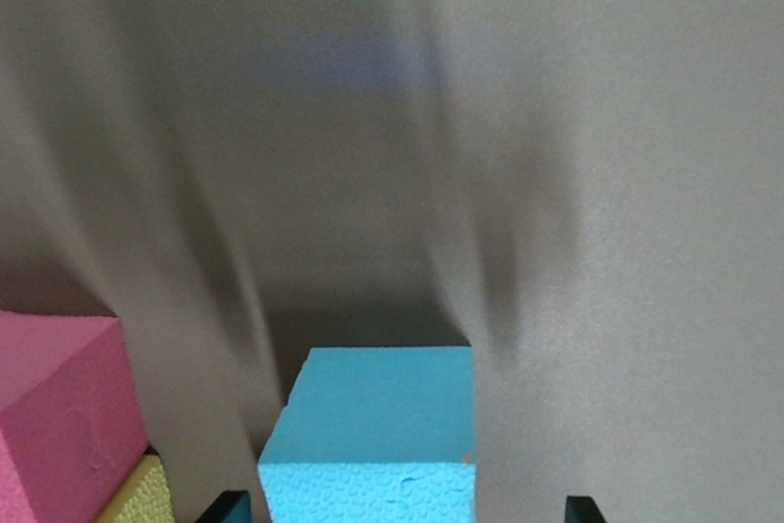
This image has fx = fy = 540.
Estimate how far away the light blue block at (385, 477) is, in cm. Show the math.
True size ≈ 5.6 cm
Edge pixels: (260, 479), (475, 477)
Size in the image = √((475 - 260)² + (479 - 477)²) = 215 px
Distance from the camera = focal length × true size / size in the image = 540 × 5.6 / 215 = 14.1 cm
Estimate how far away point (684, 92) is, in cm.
15.3
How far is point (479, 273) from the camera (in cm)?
17.9
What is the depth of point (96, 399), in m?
0.179
